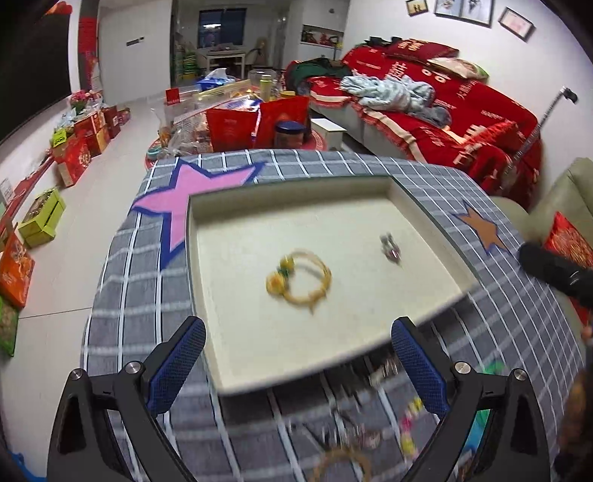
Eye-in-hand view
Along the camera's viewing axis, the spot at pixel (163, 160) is 0.359 m out.
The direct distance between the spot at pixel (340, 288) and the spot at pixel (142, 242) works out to 0.228 m.
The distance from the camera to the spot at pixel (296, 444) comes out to 0.120 m.
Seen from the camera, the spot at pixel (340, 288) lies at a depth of 0.219 m.
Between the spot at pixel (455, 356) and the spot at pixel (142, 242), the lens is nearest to the spot at pixel (455, 356).
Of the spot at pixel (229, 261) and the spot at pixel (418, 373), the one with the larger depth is the spot at pixel (229, 261).
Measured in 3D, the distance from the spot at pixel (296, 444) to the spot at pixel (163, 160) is 0.450 m.
